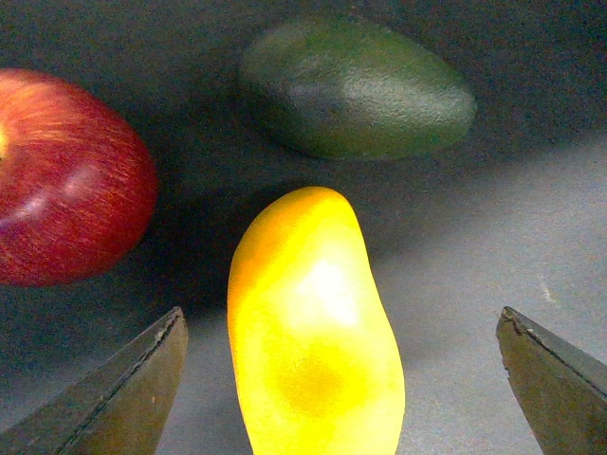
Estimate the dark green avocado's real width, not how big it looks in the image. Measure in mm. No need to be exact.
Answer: The dark green avocado: about 52 mm.
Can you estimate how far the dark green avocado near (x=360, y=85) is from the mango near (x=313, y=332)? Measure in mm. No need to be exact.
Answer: About 88 mm.
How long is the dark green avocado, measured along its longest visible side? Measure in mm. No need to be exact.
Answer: Best guess, 93 mm.
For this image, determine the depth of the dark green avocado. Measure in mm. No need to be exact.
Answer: 136 mm, roughly.
